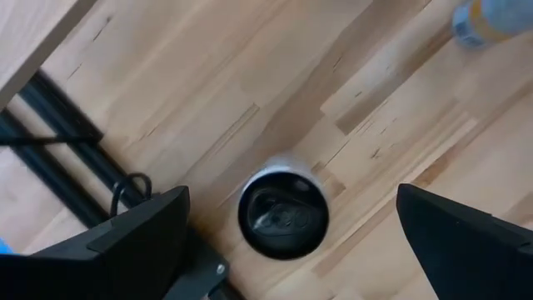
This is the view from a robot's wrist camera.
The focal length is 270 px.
With y growing downward, would a filter keeping objects whose y is greater than the y of the canned beverage located at (489, 21) keep the thin black post located at (37, 158)?
A: no
B: yes
B
Suppose the image is cut down the middle and the two halves trade places. Would the canned beverage located at (489, 21) then sit in the left-hand half?
A: no
B: yes
B
If the camera rolled a half turn around its lens axis, which side of the image would the thin black post located at (37, 158) be on, left or right?
A: left
B: right
B
If the thin black post located at (37, 158) were nudged slightly to the left in the image, would the gap between it and the canned beverage located at (489, 21) in the photo shrink?
A: yes
B: no
B
With y measured downward from the top of the image, whose center has the lower y number, the thin black post located at (37, 158) or the canned beverage located at (489, 21)?
A: the thin black post
B: the canned beverage
B
